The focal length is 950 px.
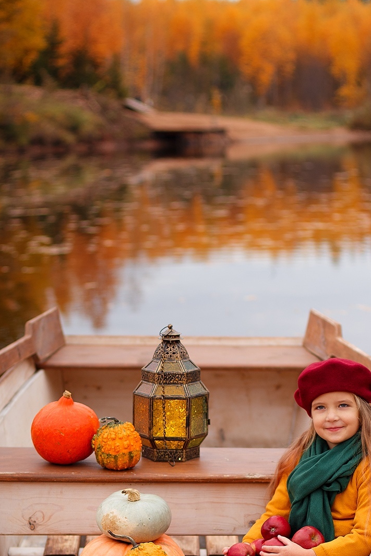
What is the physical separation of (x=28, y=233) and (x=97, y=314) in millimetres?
7543

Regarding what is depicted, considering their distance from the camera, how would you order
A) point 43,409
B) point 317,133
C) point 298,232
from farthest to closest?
point 317,133 → point 298,232 → point 43,409

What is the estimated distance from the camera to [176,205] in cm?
2310

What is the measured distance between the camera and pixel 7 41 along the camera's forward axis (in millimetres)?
42786

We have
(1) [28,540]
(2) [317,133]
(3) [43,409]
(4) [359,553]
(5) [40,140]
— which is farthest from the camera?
(2) [317,133]

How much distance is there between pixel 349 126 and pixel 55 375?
64425mm

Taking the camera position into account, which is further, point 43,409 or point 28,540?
point 28,540

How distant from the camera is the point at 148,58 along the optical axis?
8073 cm

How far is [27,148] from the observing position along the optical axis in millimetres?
42844

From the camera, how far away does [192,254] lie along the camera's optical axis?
16221 millimetres

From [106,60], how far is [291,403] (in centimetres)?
5328

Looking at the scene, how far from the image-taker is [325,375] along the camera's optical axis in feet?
11.9

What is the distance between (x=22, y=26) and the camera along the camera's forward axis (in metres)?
45.5

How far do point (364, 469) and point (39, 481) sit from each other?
1357 millimetres

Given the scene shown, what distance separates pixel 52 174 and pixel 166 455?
28908 mm

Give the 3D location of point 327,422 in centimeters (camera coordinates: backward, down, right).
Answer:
(-363, 56, 55)

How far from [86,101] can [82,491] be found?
48365 millimetres

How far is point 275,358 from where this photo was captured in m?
6.02

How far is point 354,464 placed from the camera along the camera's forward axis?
11.6 feet

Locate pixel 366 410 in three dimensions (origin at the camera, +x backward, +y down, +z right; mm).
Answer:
(-3632, 508, 695)

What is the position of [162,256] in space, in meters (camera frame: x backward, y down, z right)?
(-16.03, -0.36, -0.38)

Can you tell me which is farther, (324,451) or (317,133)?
(317,133)
